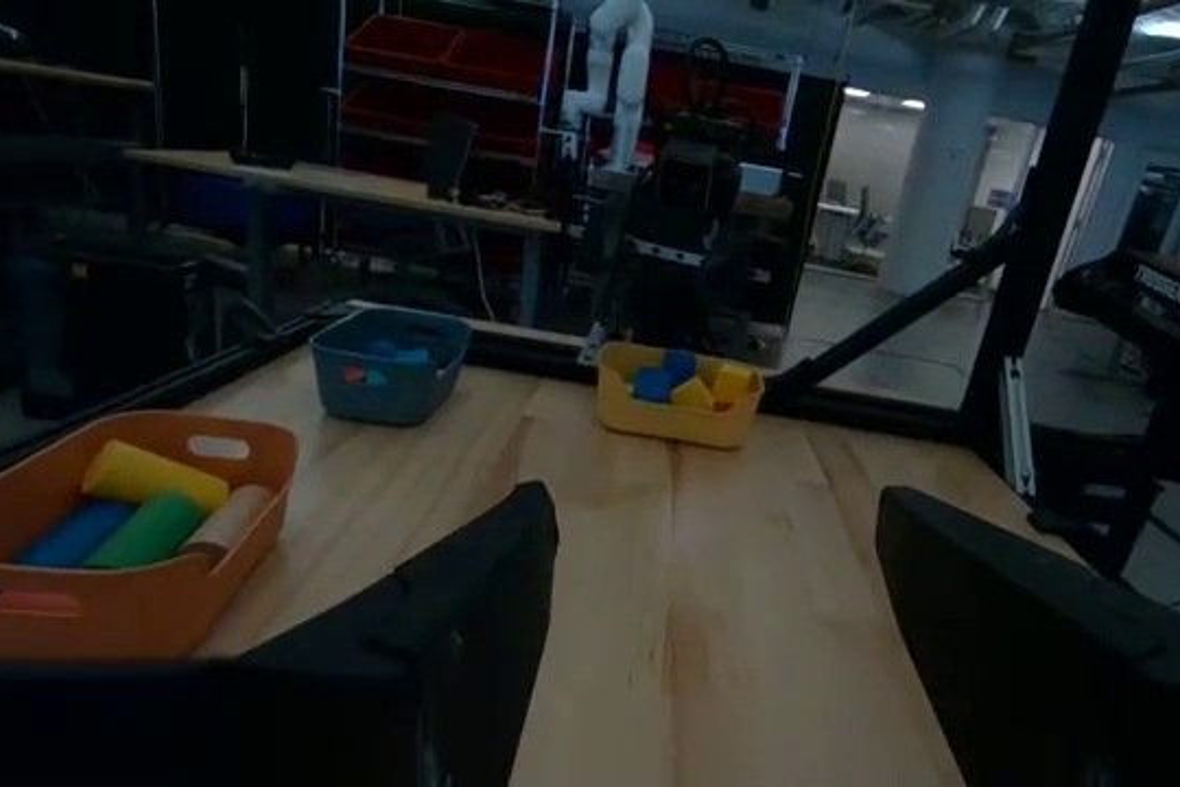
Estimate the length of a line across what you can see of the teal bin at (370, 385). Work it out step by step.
True size ≈ 11.4 cm
Edges: (315, 367), (459, 367)
Size in the image = 459 − 315 = 144 px
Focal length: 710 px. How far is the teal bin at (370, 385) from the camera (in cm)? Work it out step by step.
Distance = focal length × true size ÷ size in the image = 710 × 11.4 ÷ 144 = 56.2 cm
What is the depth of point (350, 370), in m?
0.552
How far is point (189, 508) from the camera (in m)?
0.364
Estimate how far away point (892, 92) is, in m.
4.012
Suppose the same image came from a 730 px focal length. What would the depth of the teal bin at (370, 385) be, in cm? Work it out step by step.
Distance = focal length × true size ÷ size in the image = 730 × 11.4 ÷ 144 = 57.8 cm
